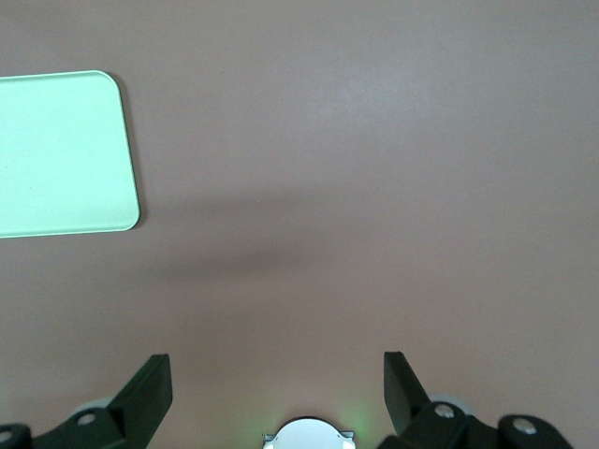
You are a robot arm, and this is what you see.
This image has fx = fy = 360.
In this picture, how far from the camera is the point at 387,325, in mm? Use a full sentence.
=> The point at 387,325 is at a depth of 670 millimetres.
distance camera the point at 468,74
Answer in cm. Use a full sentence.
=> The point at 468,74 has a depth from the camera of 56.2 centimetres.
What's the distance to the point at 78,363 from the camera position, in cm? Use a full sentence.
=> The camera is separated from the point at 78,363 by 71.8 centimetres.
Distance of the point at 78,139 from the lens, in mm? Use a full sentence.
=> The point at 78,139 lies at roughly 608 millimetres from the camera.
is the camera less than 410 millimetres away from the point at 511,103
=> no
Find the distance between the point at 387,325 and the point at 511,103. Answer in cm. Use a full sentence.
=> The direct distance between the point at 387,325 and the point at 511,103 works out to 42.8 centimetres.
